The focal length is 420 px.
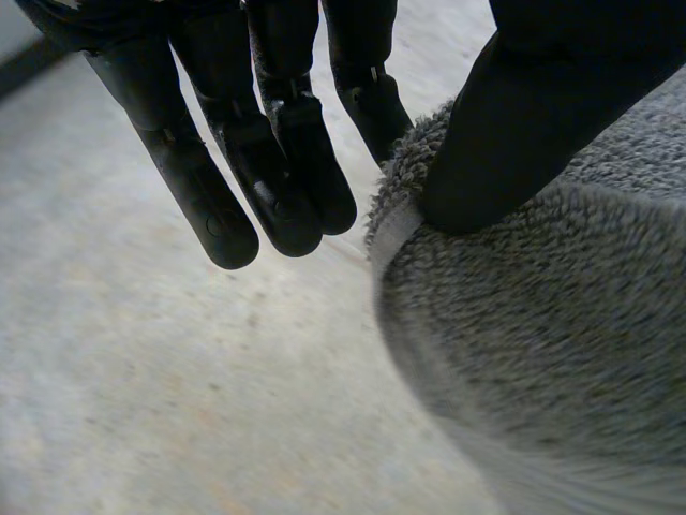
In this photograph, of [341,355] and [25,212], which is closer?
[341,355]

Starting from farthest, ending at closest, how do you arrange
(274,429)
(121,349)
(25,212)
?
1. (25,212)
2. (121,349)
3. (274,429)

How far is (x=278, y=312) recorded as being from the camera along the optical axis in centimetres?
61.1

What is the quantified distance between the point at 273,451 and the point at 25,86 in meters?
1.166

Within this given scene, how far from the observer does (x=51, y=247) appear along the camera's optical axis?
774 mm

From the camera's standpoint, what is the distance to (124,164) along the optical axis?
853mm

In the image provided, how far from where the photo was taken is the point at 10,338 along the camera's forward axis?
2.248 feet

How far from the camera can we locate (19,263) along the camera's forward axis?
0.769 meters

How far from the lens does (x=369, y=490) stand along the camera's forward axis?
475 millimetres

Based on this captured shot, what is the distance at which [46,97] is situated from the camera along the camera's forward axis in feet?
3.417

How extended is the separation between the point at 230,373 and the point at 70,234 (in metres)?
0.459

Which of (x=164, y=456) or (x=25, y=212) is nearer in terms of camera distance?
(x=164, y=456)

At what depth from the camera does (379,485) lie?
1.561 ft

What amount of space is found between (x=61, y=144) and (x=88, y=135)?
65 mm

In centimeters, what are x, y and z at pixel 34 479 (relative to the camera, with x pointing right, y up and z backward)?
(-41.4, -29.2, -55.9)

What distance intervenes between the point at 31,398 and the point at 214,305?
303mm

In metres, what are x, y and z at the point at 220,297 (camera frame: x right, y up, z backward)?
(-0.189, -0.056, -0.644)

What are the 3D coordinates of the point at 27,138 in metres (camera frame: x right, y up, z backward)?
(-0.735, 0.284, -0.967)

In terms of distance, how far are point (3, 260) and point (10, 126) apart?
433mm

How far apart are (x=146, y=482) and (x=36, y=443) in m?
0.190

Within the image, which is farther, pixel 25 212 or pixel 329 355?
pixel 25 212

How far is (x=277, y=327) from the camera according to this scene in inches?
23.60

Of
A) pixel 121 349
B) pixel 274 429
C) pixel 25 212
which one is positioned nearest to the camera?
pixel 274 429
